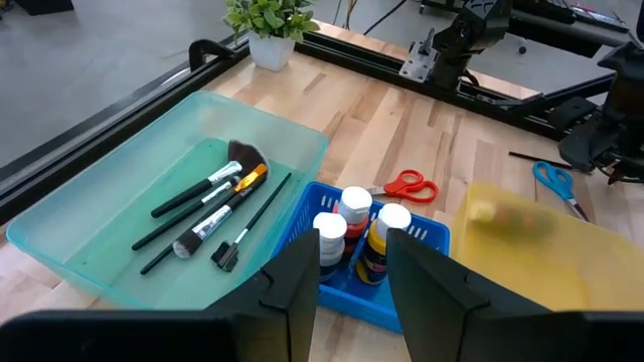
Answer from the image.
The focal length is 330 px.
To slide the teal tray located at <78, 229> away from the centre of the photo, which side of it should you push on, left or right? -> Right.
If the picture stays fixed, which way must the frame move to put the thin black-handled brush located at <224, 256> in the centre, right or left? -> Left.
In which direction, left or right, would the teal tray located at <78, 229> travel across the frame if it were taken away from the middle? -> Left.
